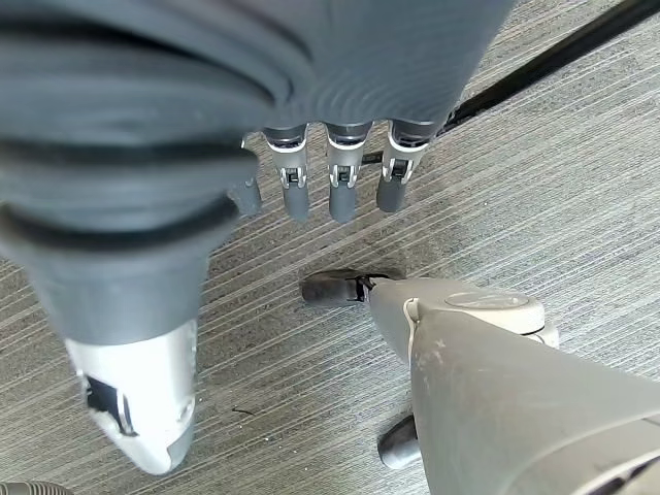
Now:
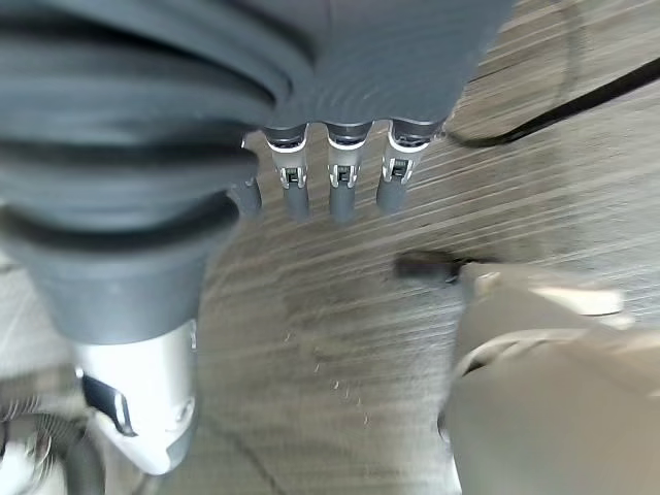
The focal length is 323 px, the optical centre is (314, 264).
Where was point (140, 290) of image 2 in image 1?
on the gripper
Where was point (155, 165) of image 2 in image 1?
on the gripper
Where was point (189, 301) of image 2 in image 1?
on the gripper
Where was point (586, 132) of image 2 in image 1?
[450, 135]
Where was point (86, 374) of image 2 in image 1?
on the gripper
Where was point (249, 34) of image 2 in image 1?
on the gripper
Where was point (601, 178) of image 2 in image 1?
[472, 176]
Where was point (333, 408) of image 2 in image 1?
[268, 465]
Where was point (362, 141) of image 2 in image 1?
on the gripper
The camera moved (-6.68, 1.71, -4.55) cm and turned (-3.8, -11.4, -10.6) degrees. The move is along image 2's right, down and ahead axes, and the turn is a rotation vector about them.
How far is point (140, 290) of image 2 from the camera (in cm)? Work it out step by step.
Same point in image 1: it moves with the camera, so can't triangulate
Estimated depth ≈ 6.4 cm
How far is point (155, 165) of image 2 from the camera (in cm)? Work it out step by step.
Same point in image 1: it moves with the camera, so can't triangulate
Estimated depth ≈ 5.0 cm
